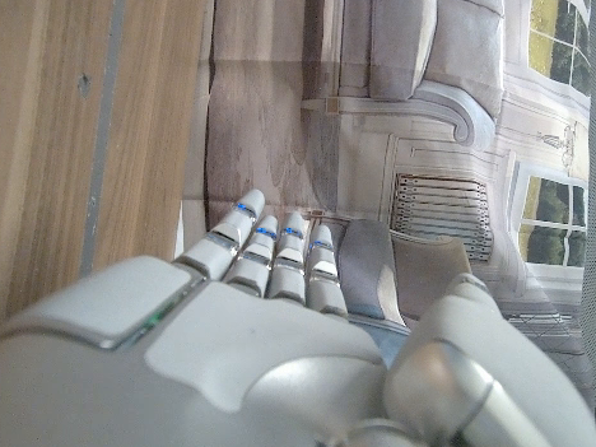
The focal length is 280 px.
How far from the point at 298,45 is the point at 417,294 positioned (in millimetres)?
479

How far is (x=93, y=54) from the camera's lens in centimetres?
24.4

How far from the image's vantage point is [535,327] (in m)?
0.501

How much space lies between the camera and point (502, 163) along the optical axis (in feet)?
1.666

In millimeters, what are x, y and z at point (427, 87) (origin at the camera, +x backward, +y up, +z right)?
(-475, 220, 227)

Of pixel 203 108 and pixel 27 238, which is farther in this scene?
pixel 203 108

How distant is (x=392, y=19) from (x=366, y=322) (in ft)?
1.623

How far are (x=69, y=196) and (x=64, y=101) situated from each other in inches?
2.43

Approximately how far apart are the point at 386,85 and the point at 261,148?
243mm

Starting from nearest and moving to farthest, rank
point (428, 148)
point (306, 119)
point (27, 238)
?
point (27, 238), point (428, 148), point (306, 119)

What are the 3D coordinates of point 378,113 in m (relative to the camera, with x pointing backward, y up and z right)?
(-0.487, 0.178, 0.144)

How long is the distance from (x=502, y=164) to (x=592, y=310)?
108.8 cm

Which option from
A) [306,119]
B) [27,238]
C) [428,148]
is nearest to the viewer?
[27,238]

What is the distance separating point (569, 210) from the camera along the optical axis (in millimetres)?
542

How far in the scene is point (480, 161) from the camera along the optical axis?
1.592 ft

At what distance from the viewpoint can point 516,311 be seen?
0.496m

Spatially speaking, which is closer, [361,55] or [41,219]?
[41,219]

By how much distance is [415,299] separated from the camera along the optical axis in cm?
53.2

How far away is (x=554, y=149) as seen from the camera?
529 mm

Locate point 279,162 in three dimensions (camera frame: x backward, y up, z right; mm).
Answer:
(-537, 105, -31)

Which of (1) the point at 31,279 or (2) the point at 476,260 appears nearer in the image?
(1) the point at 31,279

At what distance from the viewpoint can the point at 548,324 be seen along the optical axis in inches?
19.62

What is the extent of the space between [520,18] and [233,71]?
1.834 feet
